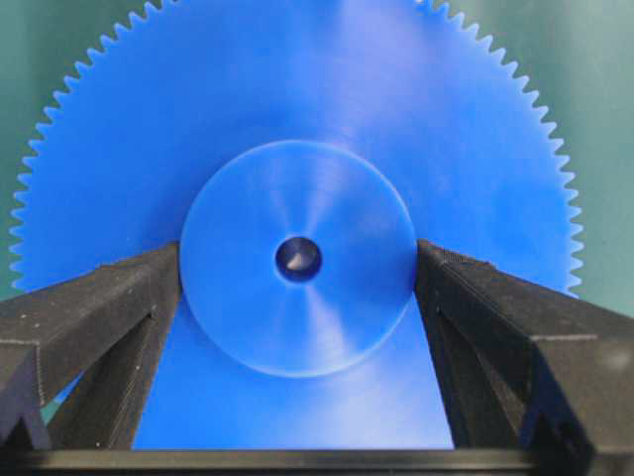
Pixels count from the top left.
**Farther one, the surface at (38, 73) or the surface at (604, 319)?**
The surface at (38, 73).

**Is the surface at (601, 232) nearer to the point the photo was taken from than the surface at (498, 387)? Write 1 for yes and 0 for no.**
0

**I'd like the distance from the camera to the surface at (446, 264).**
6 inches.

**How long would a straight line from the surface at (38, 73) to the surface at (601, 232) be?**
9 inches.

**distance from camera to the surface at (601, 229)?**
10 inches.

